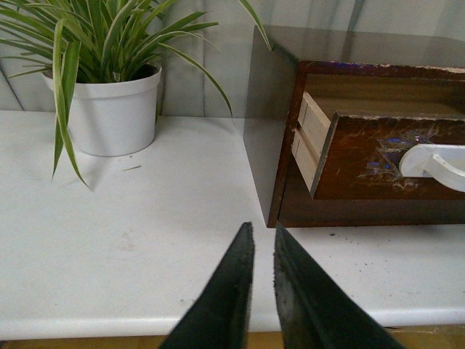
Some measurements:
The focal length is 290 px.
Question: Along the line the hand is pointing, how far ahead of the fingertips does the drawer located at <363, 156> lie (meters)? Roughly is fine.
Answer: Looks like 0.12 m.

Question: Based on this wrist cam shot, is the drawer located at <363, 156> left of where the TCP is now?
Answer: No

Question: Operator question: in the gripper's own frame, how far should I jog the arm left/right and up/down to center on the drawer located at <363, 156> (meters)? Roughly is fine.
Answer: It's 0.09 m right and 0.03 m down in the gripper's frame.

